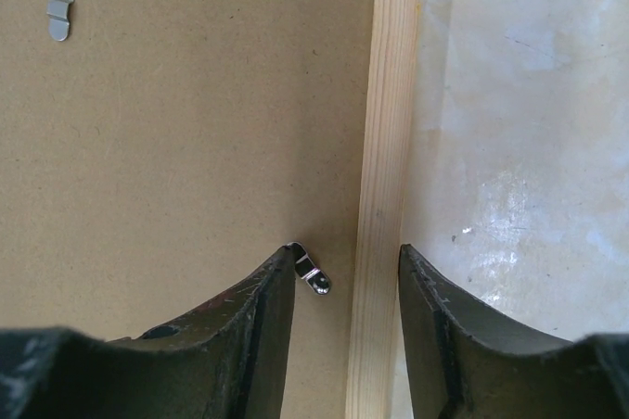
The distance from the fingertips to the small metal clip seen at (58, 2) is 14.6 cm.
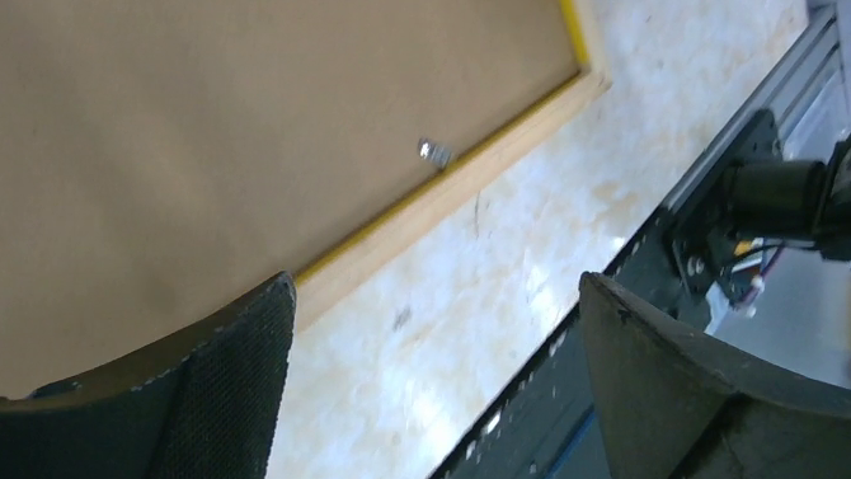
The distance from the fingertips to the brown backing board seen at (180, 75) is 11.6 cm.
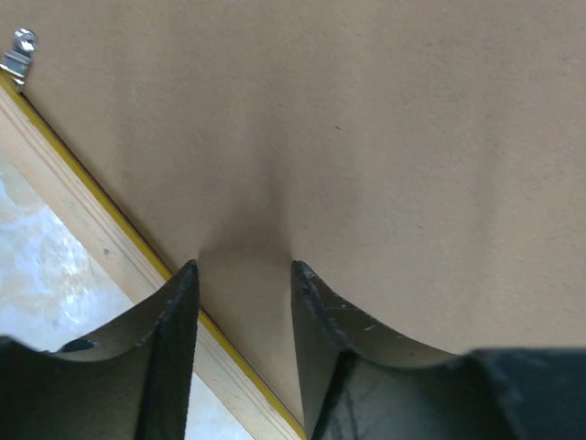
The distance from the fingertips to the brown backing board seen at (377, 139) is 7.1 cm.
